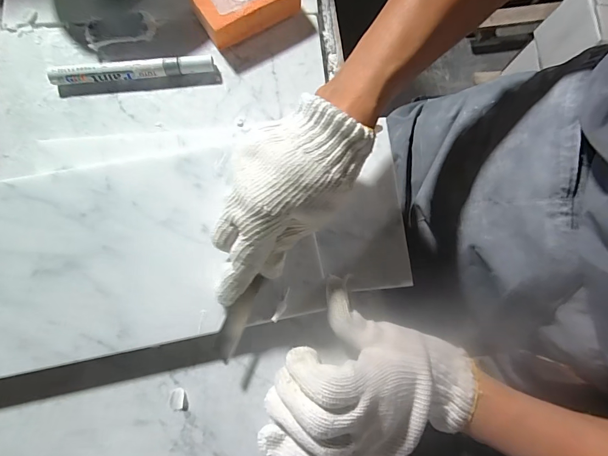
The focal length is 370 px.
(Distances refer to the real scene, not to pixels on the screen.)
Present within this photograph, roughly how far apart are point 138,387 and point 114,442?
4.0 cm

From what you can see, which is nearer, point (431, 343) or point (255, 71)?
point (431, 343)

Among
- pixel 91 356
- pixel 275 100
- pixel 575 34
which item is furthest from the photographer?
pixel 575 34

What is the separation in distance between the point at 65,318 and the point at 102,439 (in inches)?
3.76

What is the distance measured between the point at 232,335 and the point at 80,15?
340 millimetres

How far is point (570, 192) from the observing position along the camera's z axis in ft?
0.853

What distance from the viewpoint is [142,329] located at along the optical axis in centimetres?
27.5

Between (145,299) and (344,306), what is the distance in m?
0.152

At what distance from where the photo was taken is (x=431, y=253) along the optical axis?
1.281ft

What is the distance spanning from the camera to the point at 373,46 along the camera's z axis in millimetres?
251

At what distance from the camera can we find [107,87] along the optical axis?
0.340m

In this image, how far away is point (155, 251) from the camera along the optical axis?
0.945 ft

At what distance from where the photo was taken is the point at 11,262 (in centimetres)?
28.4

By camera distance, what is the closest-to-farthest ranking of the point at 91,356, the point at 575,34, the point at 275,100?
the point at 91,356
the point at 275,100
the point at 575,34

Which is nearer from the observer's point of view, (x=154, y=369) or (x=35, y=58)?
(x=154, y=369)

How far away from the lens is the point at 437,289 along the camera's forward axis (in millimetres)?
380

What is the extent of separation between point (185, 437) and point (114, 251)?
15.2cm

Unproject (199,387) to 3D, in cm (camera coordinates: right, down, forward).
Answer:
(-8.2, 12.4, 28.7)

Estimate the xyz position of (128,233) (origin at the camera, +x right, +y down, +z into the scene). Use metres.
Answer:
(-0.139, 0.004, 0.291)

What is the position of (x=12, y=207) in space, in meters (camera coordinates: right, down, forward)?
(-0.232, -0.016, 0.292)

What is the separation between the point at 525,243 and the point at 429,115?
0.646 ft

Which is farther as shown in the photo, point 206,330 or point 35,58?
point 35,58

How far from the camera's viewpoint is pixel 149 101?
0.340 metres
